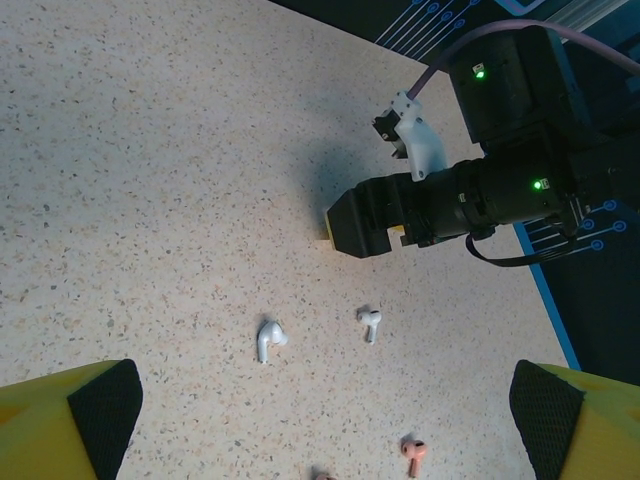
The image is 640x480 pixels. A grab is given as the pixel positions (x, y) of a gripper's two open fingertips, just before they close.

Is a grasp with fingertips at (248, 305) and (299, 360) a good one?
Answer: Yes

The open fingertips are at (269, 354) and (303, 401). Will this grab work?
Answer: No

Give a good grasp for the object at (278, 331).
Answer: [[250, 307], [291, 365]]

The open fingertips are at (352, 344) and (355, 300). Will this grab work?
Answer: No

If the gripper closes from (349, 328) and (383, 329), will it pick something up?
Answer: No

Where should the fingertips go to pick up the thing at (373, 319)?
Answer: [[364, 348], [369, 306]]

